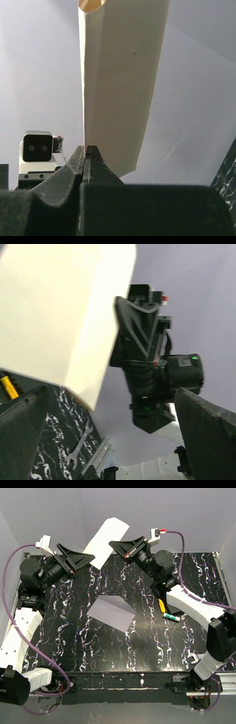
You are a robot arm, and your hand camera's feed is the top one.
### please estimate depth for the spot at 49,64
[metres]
approx. 0.683 metres

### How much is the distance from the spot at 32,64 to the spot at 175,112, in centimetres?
approx. 44.8 centimetres

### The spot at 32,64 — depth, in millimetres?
approx. 676 millimetres

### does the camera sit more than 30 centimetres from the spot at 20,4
yep

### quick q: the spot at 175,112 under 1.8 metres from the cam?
yep

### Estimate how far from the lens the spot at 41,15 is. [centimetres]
approx. 67.7 centimetres

